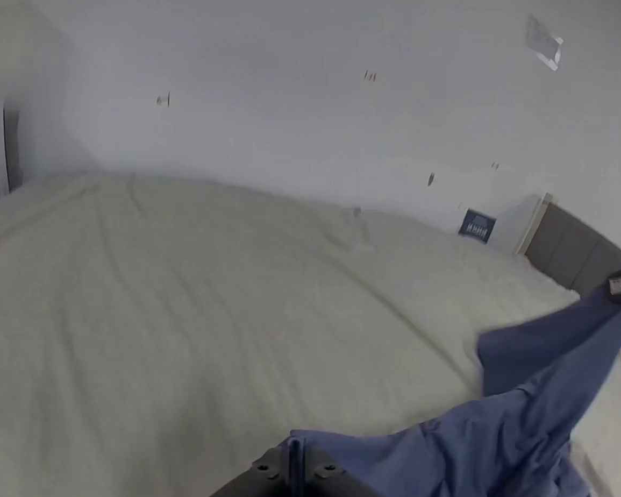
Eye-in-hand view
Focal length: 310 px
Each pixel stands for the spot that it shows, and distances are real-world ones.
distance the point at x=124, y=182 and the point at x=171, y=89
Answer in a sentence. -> From the point at x=124, y=182 to the point at x=171, y=89 it is 13.6 inches.
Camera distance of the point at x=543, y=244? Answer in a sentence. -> From the viewpoint of this photo, the point at x=543, y=244 is 43.5 inches away.
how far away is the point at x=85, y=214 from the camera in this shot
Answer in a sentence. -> The distance from the camera to the point at x=85, y=214 comes out to 22.6 inches.
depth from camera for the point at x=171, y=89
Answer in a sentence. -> From where the picture was taken, the point at x=171, y=89 is about 34.1 inches away.
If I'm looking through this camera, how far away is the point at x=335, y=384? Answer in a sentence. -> The estimated depth of the point at x=335, y=384 from the camera is 13.2 inches.
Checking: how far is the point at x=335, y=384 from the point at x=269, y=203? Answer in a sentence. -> The segment joining the point at x=335, y=384 and the point at x=269, y=203 has a length of 24.5 inches.
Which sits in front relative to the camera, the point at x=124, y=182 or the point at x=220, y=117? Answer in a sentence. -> Depth-wise, of the point at x=124, y=182 and the point at x=220, y=117, the nearer is the point at x=124, y=182.
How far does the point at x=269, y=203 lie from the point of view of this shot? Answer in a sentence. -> Measured from the camera, the point at x=269, y=203 is 34.2 inches away.
